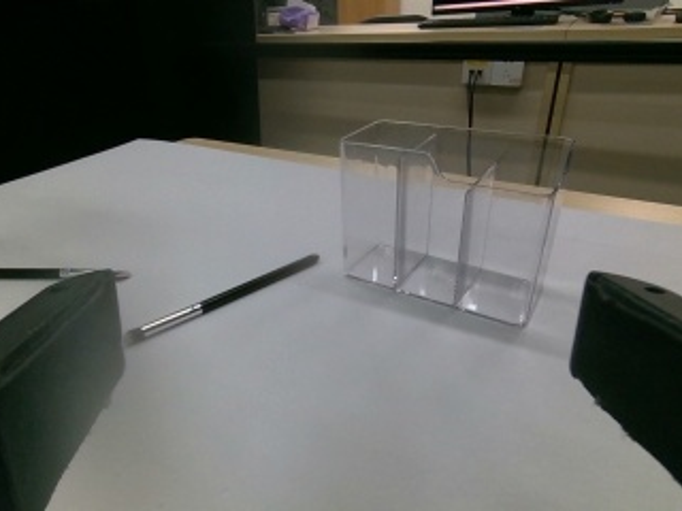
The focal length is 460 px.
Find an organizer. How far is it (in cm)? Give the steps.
Location: (450, 188)
Opposite edges: (343, 212), (553, 232)
Span in pixels = √((553 − 343)² + (232 − 212)²) = 211 px
True span ≈ 12.6 cm
Distance = focal length × true span ÷ span in pixels = 460 × 12.6 ÷ 211 = 27.5 cm
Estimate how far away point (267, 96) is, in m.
1.83
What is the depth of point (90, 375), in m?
0.08
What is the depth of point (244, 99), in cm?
147.3
